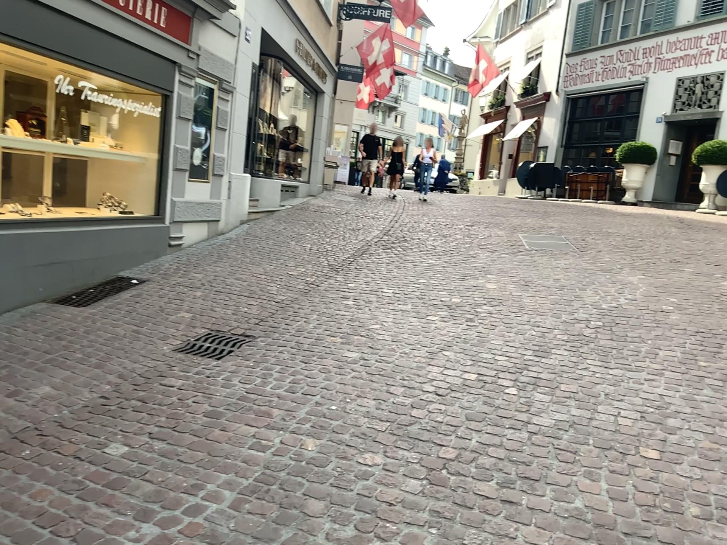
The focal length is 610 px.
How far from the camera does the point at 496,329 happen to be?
4746mm

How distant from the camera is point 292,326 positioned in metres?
4.72

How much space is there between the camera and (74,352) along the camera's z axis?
3.81 m

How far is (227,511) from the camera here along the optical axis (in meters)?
2.24

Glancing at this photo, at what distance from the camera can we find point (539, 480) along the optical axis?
2529mm

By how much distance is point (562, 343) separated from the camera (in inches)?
173

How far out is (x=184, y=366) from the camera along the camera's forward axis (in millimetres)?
3729

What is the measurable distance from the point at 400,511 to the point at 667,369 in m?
2.50

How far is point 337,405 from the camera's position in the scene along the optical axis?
3.19 metres

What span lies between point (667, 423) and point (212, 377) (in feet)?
8.15

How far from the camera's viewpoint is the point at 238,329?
4.60m

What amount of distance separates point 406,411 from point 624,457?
105 centimetres

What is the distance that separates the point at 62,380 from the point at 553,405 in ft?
8.92

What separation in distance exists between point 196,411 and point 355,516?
1.20 meters

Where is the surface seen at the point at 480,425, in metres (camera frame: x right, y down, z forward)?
(0.61, 0.76, 3.02)

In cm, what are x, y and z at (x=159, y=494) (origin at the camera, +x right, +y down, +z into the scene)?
(-77, 86, 235)

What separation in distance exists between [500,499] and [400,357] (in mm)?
1659

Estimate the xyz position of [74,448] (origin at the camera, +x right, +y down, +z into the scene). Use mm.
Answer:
(-1255, 777, 2682)
